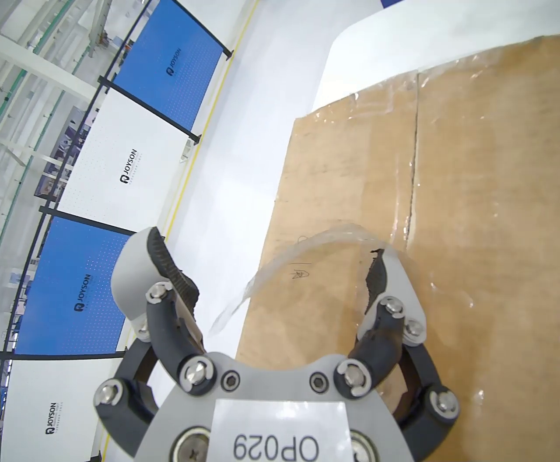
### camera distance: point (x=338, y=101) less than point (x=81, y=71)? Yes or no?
Yes.

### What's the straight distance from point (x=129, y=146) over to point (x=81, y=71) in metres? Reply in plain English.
4.60 meters

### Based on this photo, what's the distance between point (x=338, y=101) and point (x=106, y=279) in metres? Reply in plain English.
Somewhere around 2.86 meters.

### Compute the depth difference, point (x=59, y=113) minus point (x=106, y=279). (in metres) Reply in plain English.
Around 2.11 meters deeper.

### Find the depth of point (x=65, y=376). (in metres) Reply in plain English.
2.06 meters, roughly.

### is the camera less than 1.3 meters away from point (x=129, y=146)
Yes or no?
No.

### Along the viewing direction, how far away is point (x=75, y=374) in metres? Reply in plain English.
The camera is 2.13 meters from point (x=75, y=374).

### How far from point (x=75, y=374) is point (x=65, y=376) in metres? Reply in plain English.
The distance is about 0.09 meters.

